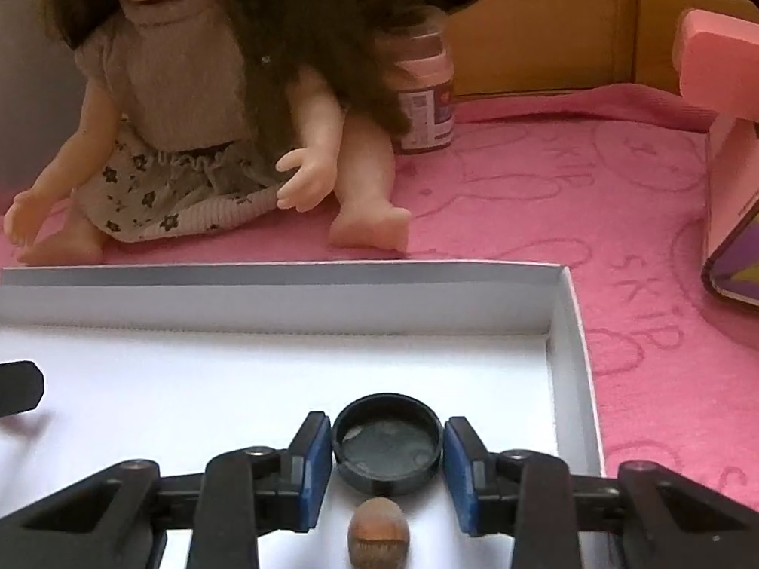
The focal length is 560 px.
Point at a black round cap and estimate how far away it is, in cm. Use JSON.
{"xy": [385, 438], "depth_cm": 15.7}
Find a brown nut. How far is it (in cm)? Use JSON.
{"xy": [377, 537], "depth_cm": 14.1}
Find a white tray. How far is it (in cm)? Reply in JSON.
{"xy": [180, 364], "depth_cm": 21.1}
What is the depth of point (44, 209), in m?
0.249
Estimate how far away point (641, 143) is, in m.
0.285
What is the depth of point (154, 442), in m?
0.187
